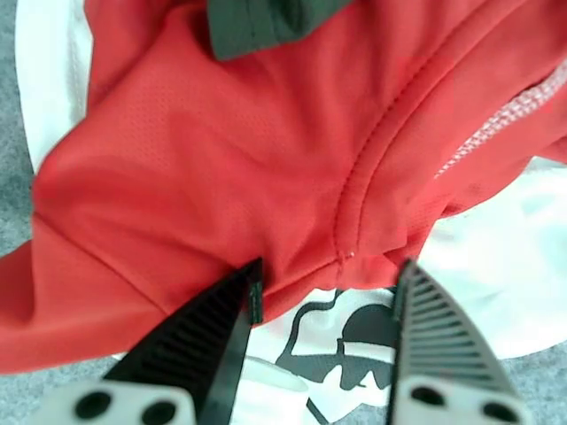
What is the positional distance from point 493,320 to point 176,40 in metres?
0.158

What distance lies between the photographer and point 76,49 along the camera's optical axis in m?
0.136

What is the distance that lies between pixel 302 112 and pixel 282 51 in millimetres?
19

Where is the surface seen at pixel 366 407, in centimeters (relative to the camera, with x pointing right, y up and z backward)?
(4.0, -9.0, -18.2)

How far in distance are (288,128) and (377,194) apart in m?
0.036

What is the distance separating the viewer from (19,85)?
139mm

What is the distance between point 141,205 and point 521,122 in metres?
0.123

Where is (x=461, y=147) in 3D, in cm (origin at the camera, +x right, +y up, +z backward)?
(5.8, 1.9, -12.8)

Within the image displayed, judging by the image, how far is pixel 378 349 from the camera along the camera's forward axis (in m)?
0.166

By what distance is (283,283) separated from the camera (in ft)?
0.476

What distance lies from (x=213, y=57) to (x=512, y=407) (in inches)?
4.48

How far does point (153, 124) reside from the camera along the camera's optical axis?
124mm

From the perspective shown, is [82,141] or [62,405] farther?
[82,141]

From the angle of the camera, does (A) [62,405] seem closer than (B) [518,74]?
Yes

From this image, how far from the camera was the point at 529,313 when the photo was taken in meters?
0.163

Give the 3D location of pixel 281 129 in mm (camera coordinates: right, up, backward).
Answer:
(1, 25, -129)

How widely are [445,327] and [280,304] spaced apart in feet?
0.224

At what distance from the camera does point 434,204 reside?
0.141 m

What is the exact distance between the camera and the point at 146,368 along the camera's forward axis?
8.5 centimetres

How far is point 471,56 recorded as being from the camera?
0.117 metres

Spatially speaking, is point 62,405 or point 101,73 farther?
point 101,73
